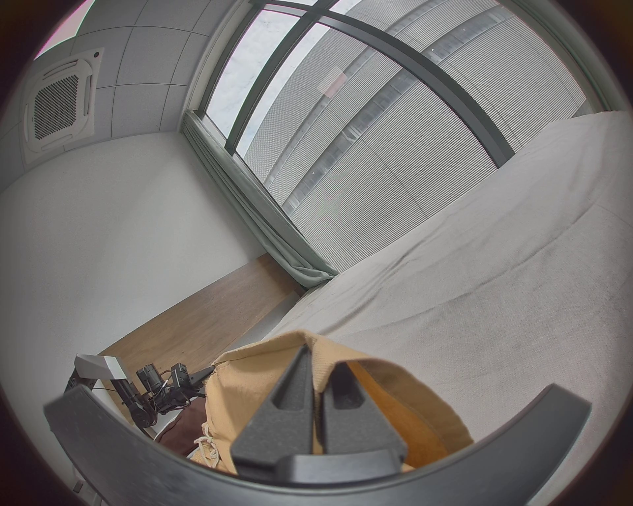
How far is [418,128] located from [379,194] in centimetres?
44.2

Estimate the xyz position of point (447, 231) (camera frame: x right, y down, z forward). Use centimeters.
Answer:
(43.0, -7.6, 46.8)

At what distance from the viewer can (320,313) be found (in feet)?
2.278

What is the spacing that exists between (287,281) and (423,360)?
1.250m

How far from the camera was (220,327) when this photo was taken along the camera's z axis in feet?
2.947

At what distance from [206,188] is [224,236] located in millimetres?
561

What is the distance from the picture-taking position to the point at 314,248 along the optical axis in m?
1.302

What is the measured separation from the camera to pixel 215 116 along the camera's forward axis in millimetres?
1463

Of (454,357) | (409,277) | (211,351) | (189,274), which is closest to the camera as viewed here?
(454,357)

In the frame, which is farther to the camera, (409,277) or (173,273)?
(173,273)

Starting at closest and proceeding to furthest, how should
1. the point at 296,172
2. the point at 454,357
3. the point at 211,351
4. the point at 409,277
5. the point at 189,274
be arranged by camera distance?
the point at 454,357, the point at 409,277, the point at 211,351, the point at 189,274, the point at 296,172

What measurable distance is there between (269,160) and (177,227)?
2.923 feet

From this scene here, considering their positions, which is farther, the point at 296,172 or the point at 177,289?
the point at 296,172

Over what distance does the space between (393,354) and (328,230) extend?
101.9 cm

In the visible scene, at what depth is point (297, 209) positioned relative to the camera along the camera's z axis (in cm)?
127.6

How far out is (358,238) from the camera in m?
1.109

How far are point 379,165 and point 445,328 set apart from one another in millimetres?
944

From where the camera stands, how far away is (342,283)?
885 millimetres

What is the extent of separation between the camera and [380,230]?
101.6cm

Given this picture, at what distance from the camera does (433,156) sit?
726mm

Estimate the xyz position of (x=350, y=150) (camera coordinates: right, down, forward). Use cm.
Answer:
(21.2, -63.9, 93.7)

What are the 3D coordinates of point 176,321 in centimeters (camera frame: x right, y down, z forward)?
(-79.7, 38.4, 76.4)

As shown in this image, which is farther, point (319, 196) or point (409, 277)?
point (319, 196)
